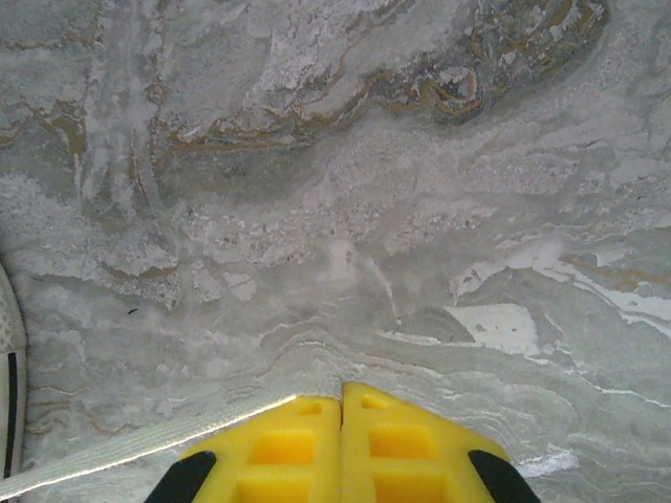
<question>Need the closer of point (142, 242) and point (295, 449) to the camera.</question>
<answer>Point (295, 449)</answer>
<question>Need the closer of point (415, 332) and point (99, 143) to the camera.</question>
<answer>Point (415, 332)</answer>
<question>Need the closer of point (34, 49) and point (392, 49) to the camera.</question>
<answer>Point (392, 49)</answer>
